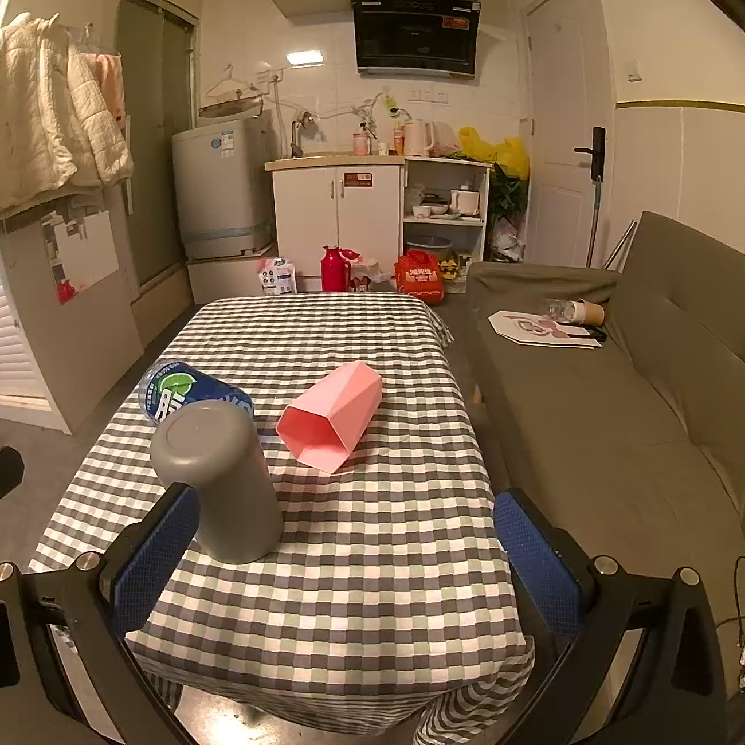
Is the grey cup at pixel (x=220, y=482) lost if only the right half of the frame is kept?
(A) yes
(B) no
(A)
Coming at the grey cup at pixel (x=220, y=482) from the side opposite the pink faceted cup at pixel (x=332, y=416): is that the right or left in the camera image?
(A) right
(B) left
(B)
